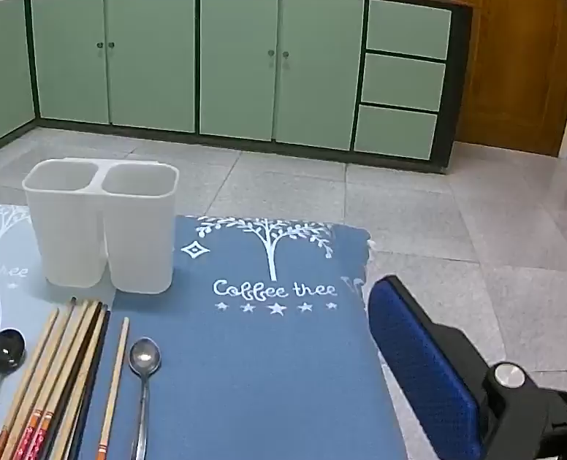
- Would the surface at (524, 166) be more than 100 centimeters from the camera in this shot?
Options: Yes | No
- Yes
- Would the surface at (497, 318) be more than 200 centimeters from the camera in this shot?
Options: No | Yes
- No
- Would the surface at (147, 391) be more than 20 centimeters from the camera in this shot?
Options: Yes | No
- Yes
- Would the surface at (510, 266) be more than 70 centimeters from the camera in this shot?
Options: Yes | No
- Yes
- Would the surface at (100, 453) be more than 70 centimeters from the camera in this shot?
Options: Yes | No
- No
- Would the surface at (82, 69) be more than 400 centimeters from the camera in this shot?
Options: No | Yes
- No
